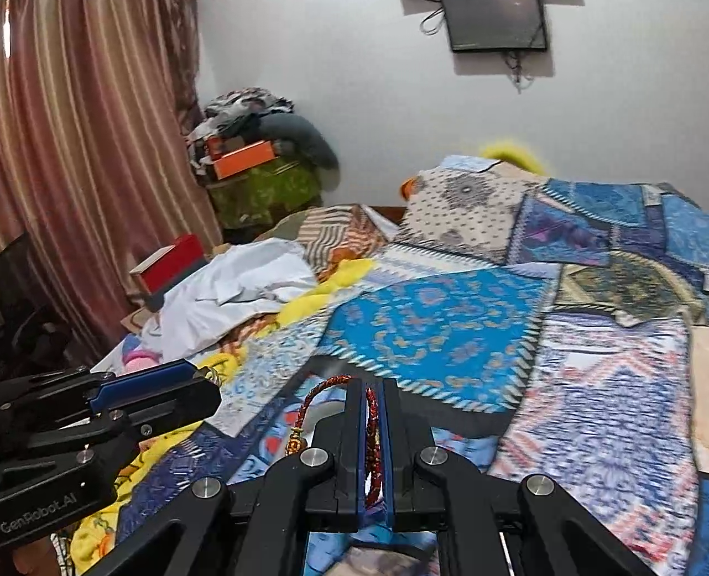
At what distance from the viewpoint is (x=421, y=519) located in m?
0.063

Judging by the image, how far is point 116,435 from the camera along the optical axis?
0.092 meters

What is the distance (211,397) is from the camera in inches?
5.32

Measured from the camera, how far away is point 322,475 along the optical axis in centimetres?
7.1

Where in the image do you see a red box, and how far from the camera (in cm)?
(171, 267), 110.5 cm

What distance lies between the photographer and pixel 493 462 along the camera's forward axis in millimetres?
204

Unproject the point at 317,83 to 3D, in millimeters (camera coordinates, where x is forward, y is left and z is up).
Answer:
(1544, 199, 1068)

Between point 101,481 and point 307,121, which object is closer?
point 101,481

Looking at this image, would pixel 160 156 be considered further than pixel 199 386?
Yes

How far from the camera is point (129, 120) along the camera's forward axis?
1.378m

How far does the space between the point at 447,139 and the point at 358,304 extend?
4.243 feet

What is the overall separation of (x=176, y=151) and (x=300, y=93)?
741 mm

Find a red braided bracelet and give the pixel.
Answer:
[321, 389]

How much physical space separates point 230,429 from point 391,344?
19.5 cm

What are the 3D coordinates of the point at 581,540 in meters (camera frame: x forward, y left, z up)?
(0.042, -0.045, -0.049)

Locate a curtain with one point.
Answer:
[61, 151]

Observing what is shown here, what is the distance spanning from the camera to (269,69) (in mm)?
1616

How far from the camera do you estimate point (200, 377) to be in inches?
5.40

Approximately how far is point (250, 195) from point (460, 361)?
1.473m
